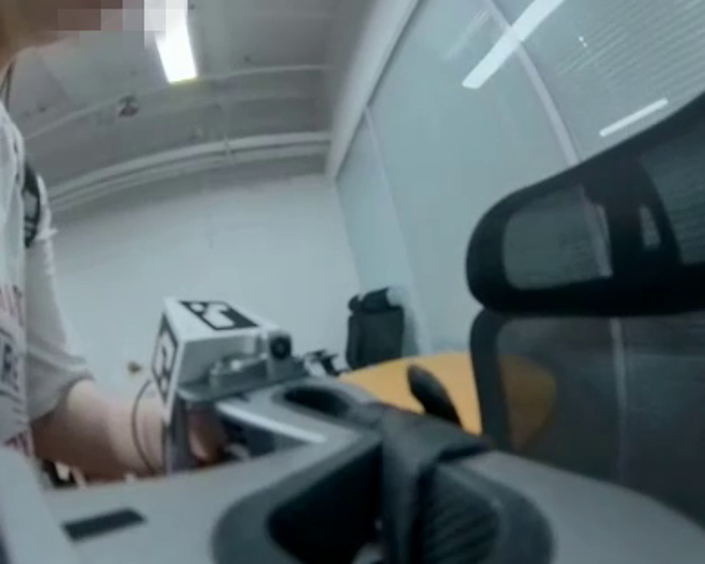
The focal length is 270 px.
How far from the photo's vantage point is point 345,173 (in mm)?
2459

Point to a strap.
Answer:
[404, 509]

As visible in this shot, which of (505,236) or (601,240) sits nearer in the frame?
(601,240)

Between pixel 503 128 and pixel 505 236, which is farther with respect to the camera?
pixel 503 128

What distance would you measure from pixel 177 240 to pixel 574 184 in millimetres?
3042

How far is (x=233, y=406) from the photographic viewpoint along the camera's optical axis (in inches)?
5.68

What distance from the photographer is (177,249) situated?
2.513 meters

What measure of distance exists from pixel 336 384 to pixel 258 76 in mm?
3108

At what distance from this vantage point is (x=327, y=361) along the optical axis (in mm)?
2616

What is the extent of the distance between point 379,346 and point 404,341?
0.229m

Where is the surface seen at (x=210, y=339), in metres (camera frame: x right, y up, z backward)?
(-0.093, -0.036, -0.166)

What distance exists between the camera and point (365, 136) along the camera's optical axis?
1.859 metres

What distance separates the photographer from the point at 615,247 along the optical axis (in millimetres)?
194

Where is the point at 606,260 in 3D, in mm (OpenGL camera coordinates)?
(250, 27, -203)

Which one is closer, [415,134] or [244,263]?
[415,134]

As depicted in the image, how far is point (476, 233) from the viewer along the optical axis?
31.8 cm

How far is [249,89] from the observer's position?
7.703 ft

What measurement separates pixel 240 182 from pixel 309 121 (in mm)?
972
